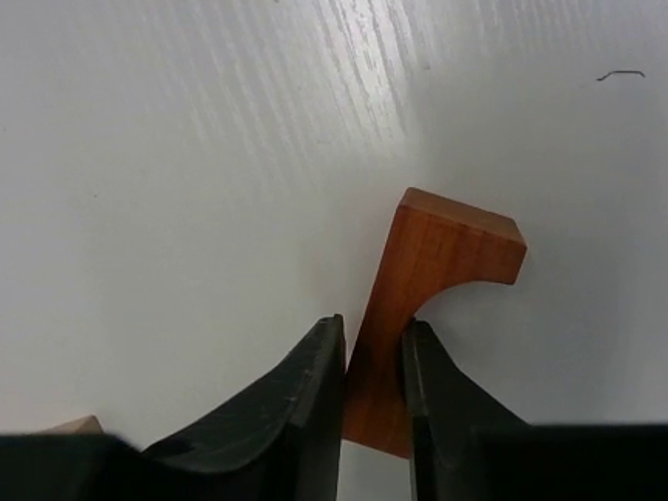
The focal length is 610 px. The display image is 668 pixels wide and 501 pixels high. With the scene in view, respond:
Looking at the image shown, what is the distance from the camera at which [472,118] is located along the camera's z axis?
0.492ft

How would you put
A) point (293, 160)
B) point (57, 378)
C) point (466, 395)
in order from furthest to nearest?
point (57, 378), point (293, 160), point (466, 395)

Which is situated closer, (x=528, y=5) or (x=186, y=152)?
(x=528, y=5)

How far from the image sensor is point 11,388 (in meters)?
0.194

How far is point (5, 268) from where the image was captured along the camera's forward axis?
184 mm

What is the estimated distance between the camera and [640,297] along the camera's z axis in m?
0.152

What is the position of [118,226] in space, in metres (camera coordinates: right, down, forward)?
(-0.059, -0.007, 0.175)

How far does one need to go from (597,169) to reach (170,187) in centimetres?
11.2

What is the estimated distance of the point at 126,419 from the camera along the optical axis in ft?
0.622

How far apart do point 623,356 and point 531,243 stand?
41 mm

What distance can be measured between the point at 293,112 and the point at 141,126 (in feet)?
0.135

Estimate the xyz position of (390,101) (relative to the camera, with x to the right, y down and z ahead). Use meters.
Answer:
(0.014, -0.038, 0.153)

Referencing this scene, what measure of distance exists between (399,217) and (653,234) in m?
0.069

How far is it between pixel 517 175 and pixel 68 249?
12.6cm

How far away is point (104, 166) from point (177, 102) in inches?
1.08

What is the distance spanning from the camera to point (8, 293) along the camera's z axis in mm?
186

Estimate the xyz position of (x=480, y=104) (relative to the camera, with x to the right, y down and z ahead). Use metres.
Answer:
(0.037, -0.037, 0.149)

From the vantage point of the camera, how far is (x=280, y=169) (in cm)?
16.2

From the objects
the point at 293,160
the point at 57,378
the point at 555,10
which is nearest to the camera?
the point at 555,10

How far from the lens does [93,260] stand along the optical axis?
0.586 feet

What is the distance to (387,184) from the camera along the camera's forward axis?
0.158 meters
